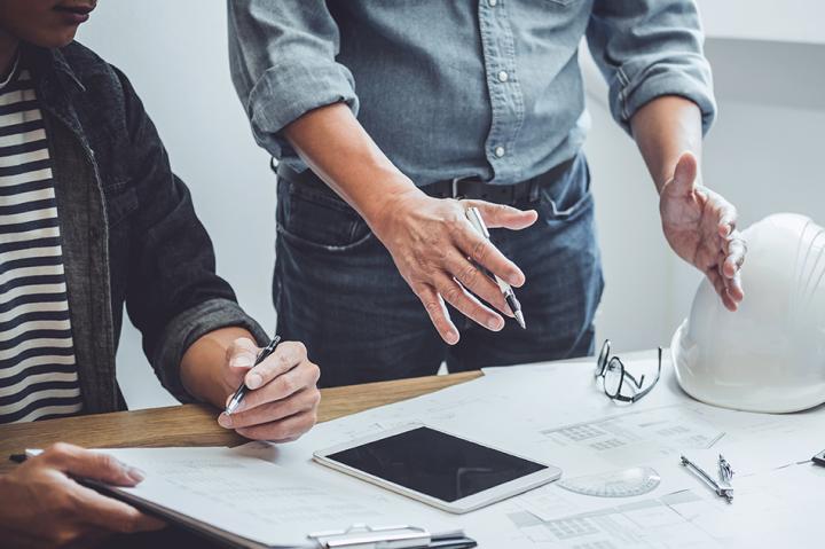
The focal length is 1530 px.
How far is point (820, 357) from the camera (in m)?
1.579
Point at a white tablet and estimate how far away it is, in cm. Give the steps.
Position in the image: (438, 468)
Endpoints: (316, 452), (555, 479)
Span in the image = √((555 - 316)² + (479 - 452)²) = 241 px
Physical span ≈ 22.3 cm
Depth = focal length × physical span / span in the image = 1530 × 22.3 / 241 = 141.6 cm
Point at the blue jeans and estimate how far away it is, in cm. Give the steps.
Position in the image: (394, 319)
Endpoints: (275, 296), (603, 284)
Span in the image = √((603 - 275)² + (296 - 284)²) = 328 px
Physical span ≈ 39.1 cm
Depth = focal length × physical span / span in the image = 1530 × 39.1 / 328 = 182.4 cm
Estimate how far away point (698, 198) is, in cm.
167.1
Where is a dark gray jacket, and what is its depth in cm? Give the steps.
Position in the image: (125, 228)
Endpoints: (73, 42), (177, 397)
Span in the image = √((177 - 73)² + (397 - 42)²) = 370 px
Physical span ≈ 39.8 cm
Depth = focal length × physical span / span in the image = 1530 × 39.8 / 370 = 164.6 cm
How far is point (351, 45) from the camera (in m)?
1.743
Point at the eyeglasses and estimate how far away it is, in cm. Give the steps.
Position in the image: (619, 377)
Endpoints: (597, 360), (646, 393)
Span in the image = √((646 - 597)² + (393 - 360)²) = 59 px
Physical span ≈ 6.4 cm
Depth = focal length × physical span / span in the image = 1530 × 6.4 / 59 = 166.0 cm
